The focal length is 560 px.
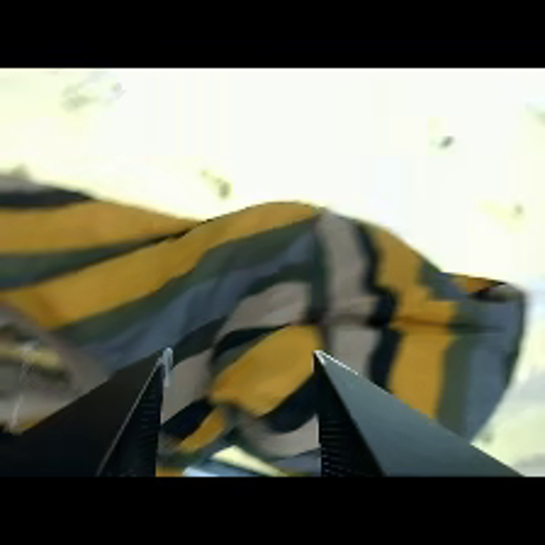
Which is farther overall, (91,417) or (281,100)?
(281,100)

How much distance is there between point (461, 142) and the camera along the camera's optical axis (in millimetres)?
335

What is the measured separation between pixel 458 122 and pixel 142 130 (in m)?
0.193

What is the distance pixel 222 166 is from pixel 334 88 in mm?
83

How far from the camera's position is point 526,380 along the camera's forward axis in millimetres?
343

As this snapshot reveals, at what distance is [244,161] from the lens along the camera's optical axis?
1.148 feet

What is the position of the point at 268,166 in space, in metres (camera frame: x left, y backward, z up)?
(-0.020, -0.348, 0.085)

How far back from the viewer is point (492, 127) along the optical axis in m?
0.333

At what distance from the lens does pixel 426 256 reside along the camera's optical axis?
13.37 inches

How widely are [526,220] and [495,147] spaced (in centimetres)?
4.7

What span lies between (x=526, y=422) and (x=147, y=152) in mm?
290

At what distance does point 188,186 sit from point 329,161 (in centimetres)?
8.9

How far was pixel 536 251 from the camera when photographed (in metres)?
0.334

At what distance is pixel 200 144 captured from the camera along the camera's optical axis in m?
0.352

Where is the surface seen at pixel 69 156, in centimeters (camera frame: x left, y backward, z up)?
(10.6, -35.4, 9.2)

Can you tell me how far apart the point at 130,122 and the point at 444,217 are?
203mm

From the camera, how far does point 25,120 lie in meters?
0.355

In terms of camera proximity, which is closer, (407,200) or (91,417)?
(91,417)

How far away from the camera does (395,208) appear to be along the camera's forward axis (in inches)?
13.41

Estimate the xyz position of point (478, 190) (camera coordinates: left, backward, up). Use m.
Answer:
(-0.145, -0.335, 0.067)

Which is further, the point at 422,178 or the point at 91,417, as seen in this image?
the point at 422,178
